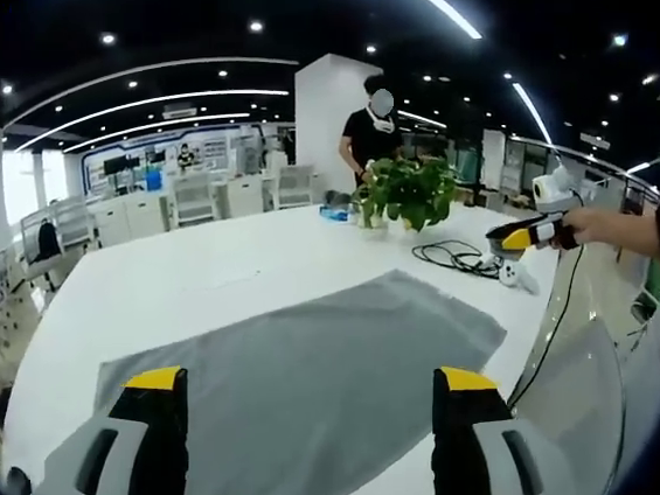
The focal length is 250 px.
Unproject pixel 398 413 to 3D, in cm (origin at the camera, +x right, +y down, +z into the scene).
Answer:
(9.1, 21.4, 25.9)

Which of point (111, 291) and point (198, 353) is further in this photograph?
point (111, 291)

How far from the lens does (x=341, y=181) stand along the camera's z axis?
3.231 metres

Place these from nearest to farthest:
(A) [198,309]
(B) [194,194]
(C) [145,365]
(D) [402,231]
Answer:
(C) [145,365], (A) [198,309], (D) [402,231], (B) [194,194]

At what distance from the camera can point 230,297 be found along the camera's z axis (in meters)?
0.510

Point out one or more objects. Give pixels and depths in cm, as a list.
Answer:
- plant [405,192]: 77.7 cm
- grey towel [306,384]: 30.5 cm
- white desk [224,267]: 63.9 cm

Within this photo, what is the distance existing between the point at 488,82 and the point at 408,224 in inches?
187.30

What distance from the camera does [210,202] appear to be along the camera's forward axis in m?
2.526

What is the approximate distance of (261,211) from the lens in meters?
2.888

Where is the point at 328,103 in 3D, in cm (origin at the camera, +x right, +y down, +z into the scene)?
(-0.5, -206.5, 311.2)

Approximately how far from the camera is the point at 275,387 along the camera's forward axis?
0.972 feet

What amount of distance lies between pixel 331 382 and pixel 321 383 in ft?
0.044

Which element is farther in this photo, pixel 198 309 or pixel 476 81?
pixel 476 81

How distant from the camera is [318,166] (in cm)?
351.5

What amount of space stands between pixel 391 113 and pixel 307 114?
7.330ft

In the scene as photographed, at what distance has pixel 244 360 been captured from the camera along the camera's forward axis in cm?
33.9

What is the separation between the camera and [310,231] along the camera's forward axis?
3.048 ft

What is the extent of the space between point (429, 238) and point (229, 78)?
193.70 inches
